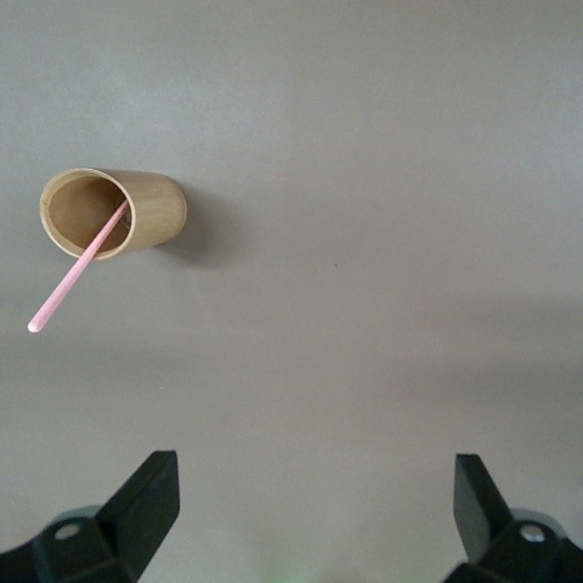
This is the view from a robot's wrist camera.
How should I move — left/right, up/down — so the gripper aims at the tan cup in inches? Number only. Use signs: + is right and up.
-9.7, +4.6
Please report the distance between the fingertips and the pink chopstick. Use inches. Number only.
11.4
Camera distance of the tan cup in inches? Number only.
17.5
